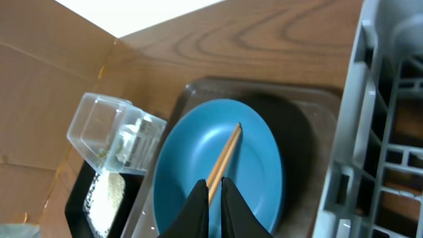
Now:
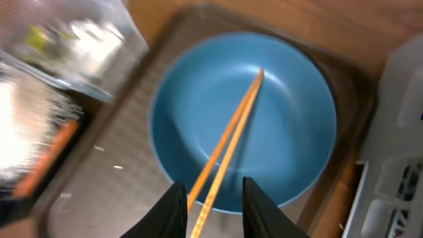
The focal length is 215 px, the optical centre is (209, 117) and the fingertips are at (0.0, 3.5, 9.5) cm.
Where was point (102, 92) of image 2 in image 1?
[136, 170]
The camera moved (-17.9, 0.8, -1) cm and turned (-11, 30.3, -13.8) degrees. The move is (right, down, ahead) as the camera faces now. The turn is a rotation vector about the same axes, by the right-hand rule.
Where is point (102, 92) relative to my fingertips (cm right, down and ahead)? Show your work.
Same point in image 1: (136, 170)
Lens distortion: small
Corrected for the turn = (136, 170) rotated by (11, -30.3, 13.8) degrees = (-45, 96)
Shift in x = -45 − 102 = -147 px
Pixels from centre = -45 − 209 = -254 px
Depth = (focal length × move right − pixels from centre × move ahead) / shift = (215 × (-17.9) − (-254) × (-1)) / (-147) = (-3848.5 − 254) / (-147) = -4102.5 / (-147) = 27.9 cm
Right of the camera ≈ -14.0 cm
Down from the camera ≈ -3.4 cm
From the fingertips = (right, down, depth) − fingertips = (-14.0, -3.4, 27.9) − (0.0, 3.5, 9.5) = (-14.0, -6.9, 18.4) cm
If I closed now, would that point be between the fingertips? no
